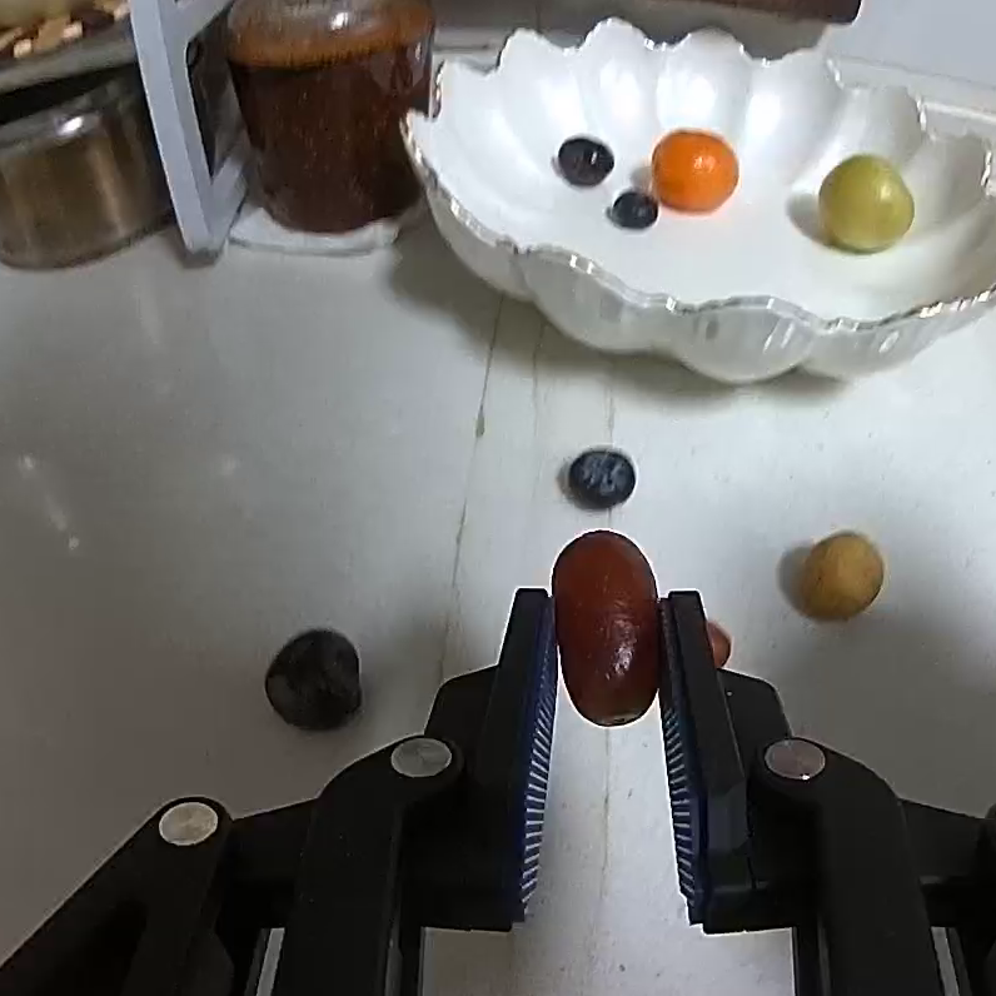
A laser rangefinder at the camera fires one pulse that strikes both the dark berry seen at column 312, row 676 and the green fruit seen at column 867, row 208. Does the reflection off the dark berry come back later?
no
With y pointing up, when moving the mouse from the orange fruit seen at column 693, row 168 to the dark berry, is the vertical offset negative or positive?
negative
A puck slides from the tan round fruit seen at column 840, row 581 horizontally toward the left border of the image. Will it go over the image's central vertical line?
yes
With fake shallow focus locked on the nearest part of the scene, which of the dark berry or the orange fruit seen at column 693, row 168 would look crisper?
the dark berry
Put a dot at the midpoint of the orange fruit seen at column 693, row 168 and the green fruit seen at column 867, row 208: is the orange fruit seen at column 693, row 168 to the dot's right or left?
left
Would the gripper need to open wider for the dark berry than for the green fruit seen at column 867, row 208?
no
